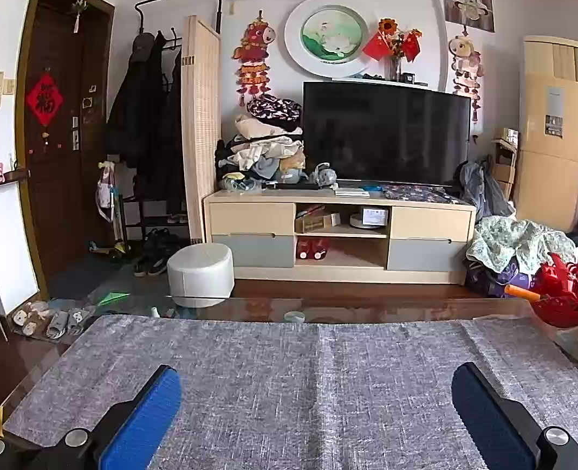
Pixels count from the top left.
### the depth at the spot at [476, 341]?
About 557mm.

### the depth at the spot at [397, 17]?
About 1855mm.

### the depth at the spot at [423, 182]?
About 2001mm.

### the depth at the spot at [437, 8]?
About 1789mm.

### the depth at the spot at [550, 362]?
About 456mm.

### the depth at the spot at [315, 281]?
About 1831mm.

